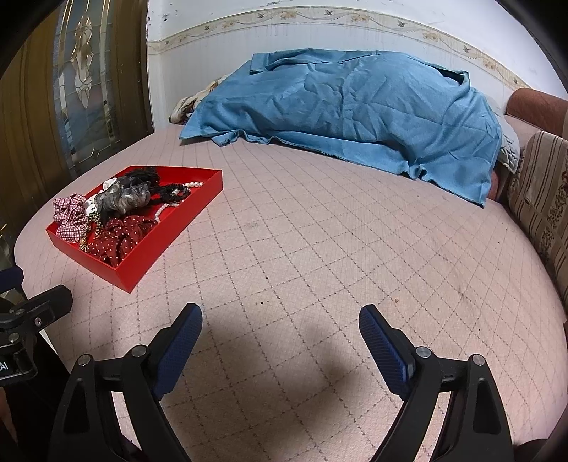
Would pixel (x=188, y=418) be farther from the viewpoint than pixel (x=298, y=192)? (yes/no)
No.

Tell me how far into the scene pixel (x=457, y=225) sits, measured from the camera.
That's 30.9 centimeters.

Of the two, pixel (x=267, y=217) and pixel (x=238, y=259), which one is farther back?
pixel (x=267, y=217)

